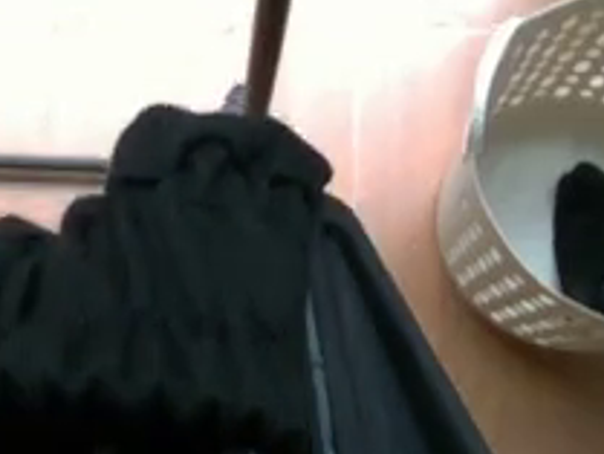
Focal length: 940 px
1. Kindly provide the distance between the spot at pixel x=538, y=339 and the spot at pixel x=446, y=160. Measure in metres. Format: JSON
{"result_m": 0.26}
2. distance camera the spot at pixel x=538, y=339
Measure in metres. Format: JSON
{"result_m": 1.16}
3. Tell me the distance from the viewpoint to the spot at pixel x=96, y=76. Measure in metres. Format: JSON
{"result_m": 1.22}
